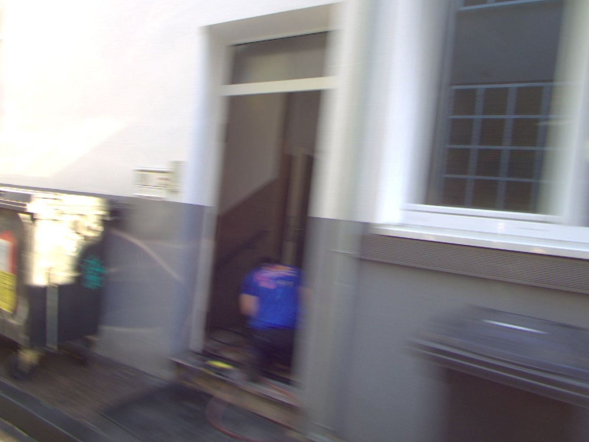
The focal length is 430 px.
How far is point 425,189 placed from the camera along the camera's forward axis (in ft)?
9.06

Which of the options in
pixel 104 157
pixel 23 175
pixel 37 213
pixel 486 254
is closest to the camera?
pixel 486 254

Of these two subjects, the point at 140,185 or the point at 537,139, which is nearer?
the point at 537,139

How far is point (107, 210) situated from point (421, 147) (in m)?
2.38

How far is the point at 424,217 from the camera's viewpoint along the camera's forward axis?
2721 mm

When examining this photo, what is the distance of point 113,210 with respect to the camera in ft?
11.2

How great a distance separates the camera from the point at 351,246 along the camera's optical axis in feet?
8.50

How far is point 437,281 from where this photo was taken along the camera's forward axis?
2.41 meters

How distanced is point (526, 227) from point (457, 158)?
0.55m

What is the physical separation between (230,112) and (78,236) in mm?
1595

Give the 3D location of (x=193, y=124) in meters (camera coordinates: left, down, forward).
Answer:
(0.80, -0.73, 3.34)

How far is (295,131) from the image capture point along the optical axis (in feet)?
19.5

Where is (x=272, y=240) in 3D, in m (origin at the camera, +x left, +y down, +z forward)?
(0.25, 0.21, 4.84)

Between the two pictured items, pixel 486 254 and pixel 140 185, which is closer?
pixel 486 254

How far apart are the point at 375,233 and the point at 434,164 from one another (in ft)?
1.92

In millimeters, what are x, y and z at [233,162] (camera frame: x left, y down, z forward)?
(739, -672, 5123)

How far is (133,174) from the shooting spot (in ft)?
11.9

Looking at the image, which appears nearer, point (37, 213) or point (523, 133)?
point (523, 133)

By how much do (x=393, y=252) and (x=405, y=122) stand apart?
2.56 ft

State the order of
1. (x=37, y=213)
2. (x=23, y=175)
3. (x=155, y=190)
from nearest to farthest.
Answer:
(x=37, y=213) < (x=155, y=190) < (x=23, y=175)

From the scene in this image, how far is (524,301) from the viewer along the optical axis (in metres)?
2.20

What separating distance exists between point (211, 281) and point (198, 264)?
30 cm

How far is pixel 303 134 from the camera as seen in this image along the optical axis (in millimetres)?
6130
